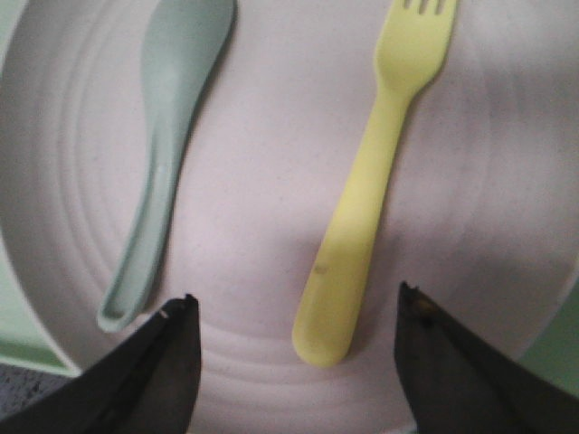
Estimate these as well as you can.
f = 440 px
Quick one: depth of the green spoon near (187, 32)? About 172 millimetres from the camera.
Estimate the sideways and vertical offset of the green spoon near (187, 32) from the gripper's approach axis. Go 42 millimetres to the left and 73 millimetres up.
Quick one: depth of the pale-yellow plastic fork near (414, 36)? About 166 millimetres from the camera.
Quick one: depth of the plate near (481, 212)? About 163 millimetres from the camera.
